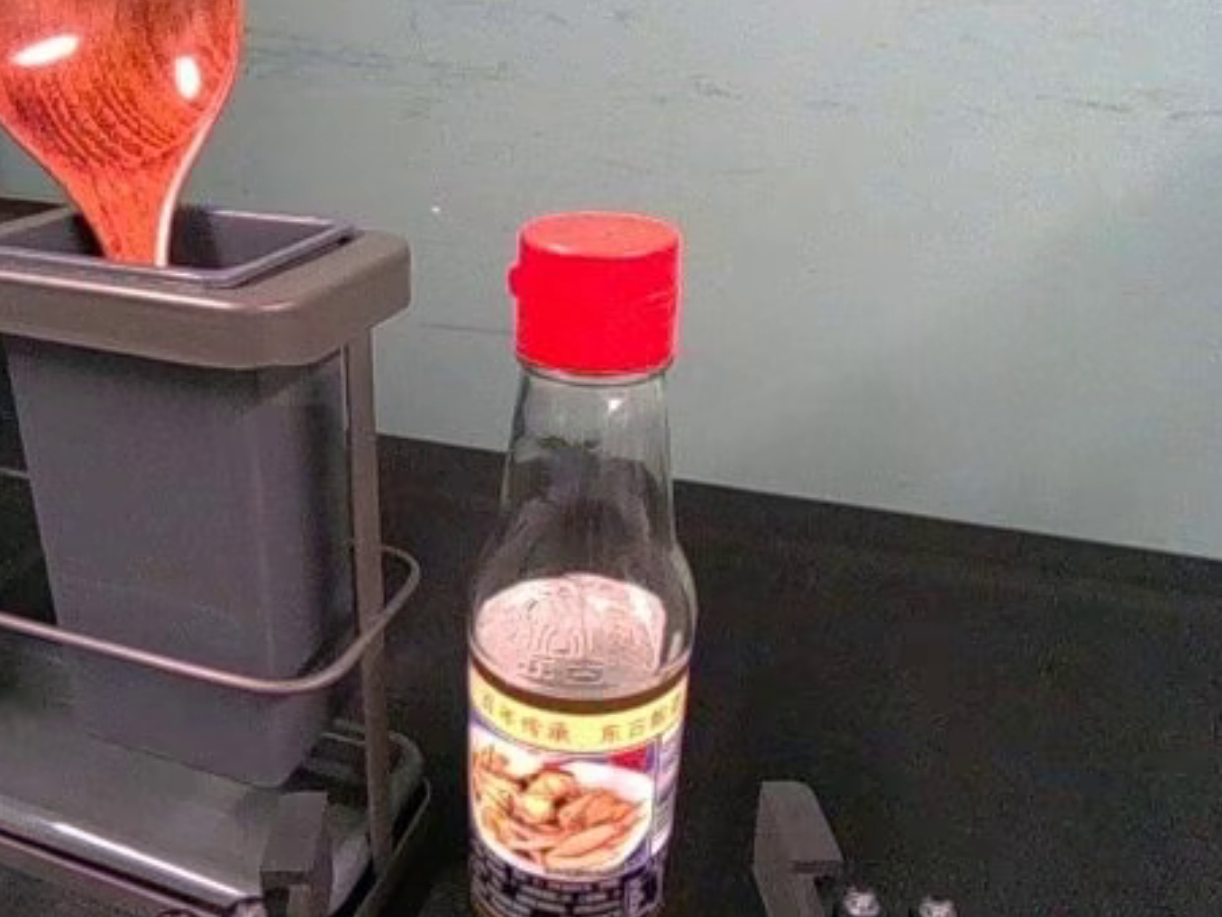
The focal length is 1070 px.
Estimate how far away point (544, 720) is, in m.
0.204
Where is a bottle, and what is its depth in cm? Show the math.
Location: (585, 591)
Edges: (475, 591), (693, 613)
Size in pixels = sqrt((693 - 475)^2 + (613 - 591)^2) = 219 px
Real size: about 4.2 cm
Depth = focal length * real size / size in pixels = 1070 * 4.2 / 219 = 20.5 cm
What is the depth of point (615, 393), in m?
0.185
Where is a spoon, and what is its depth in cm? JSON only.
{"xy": [90, 14], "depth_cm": 22.6}
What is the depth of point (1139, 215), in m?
0.644
